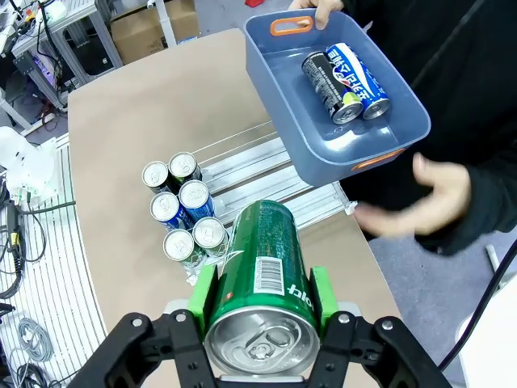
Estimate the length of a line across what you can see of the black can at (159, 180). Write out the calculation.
Physical size ≈ 4.5 cm
Endpoints: (149, 187), (170, 174)
Size in the image = √((170 − 149)² + (187 − 174)²) = 25 px
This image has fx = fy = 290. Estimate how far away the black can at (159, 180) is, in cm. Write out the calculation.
Distance = focal length × physical size / size in the image = 290 × 4.5 / 25 = 52.2 cm
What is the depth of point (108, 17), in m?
1.570
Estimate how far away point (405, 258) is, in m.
1.510
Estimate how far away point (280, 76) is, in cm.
45.3
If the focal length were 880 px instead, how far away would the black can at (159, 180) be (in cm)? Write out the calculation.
Distance = focal length × physical size / size in the image = 880 × 4.5 / 25 = 158.4 cm
